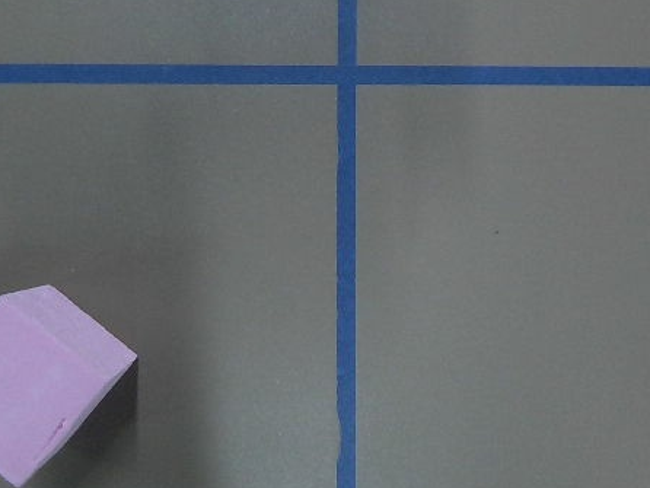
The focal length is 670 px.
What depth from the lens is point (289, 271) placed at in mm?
355

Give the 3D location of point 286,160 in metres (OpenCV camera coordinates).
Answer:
(-0.020, -0.044, 0.353)

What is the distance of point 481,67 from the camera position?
35.7 centimetres

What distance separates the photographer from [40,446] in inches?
11.33

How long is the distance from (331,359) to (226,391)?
5.8 cm

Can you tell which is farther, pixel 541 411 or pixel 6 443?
pixel 541 411

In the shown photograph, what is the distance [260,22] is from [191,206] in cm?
10.2

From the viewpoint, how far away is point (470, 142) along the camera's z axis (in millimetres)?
359

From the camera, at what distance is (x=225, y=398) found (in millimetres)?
355

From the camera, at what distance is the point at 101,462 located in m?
0.35

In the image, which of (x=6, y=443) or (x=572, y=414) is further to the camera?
(x=572, y=414)

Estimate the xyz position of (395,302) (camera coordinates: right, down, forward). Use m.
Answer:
(0.038, 0.031, 0.359)

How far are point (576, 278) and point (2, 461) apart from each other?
0.967ft

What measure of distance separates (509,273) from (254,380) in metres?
0.15

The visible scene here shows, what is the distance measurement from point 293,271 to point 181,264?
59 mm

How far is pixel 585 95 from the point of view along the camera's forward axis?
0.36 meters

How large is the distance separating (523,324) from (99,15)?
0.28 meters

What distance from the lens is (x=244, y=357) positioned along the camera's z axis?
355 millimetres

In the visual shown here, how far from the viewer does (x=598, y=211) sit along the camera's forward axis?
14.31 inches

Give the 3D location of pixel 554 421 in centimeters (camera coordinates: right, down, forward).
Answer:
(12.4, 9.6, 36.6)

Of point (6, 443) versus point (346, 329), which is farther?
point (346, 329)
